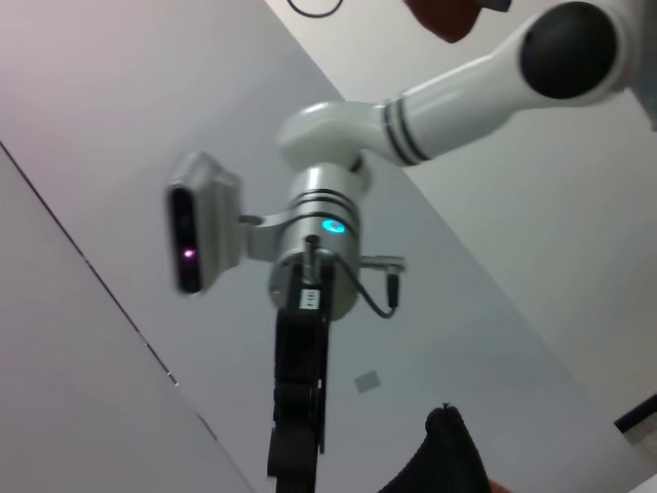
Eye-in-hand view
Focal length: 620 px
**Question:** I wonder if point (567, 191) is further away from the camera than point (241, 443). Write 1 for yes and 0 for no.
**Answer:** 1

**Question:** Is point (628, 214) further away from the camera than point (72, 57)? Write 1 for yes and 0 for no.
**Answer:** 1

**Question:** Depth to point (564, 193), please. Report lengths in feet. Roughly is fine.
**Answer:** 5 feet

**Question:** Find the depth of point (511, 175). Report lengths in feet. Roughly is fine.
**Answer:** 5 feet

